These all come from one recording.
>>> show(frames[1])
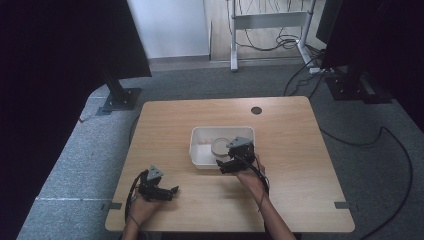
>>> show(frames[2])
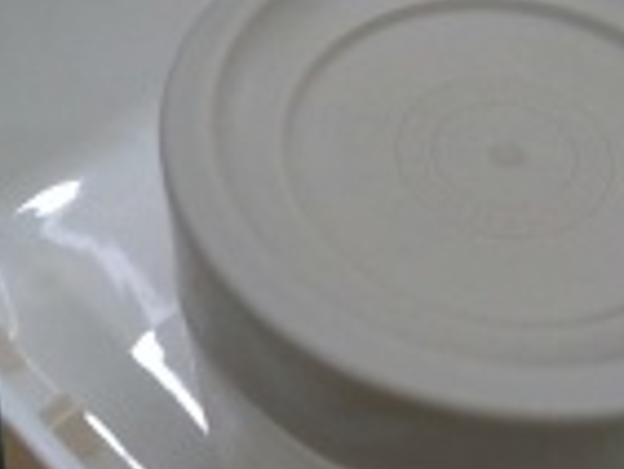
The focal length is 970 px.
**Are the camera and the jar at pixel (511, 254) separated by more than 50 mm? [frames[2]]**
yes

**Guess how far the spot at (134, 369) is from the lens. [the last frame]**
It's roughly 193 mm from the lens.

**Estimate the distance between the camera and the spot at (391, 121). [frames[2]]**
Close to 118 mm.

